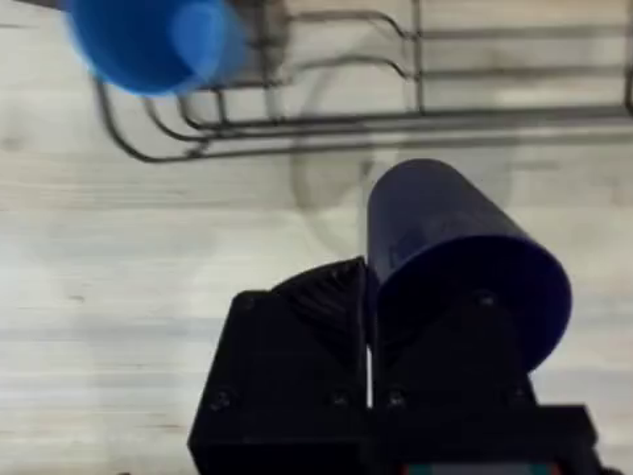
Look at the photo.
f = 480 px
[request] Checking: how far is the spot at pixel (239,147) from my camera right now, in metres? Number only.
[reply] 0.38
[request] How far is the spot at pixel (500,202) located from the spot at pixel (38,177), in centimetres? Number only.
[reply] 37
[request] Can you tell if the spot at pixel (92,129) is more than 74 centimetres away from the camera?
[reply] no
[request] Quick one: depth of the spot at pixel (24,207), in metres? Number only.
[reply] 0.41
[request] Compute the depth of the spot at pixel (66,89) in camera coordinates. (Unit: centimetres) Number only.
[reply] 38
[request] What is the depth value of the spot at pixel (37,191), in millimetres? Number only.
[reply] 404
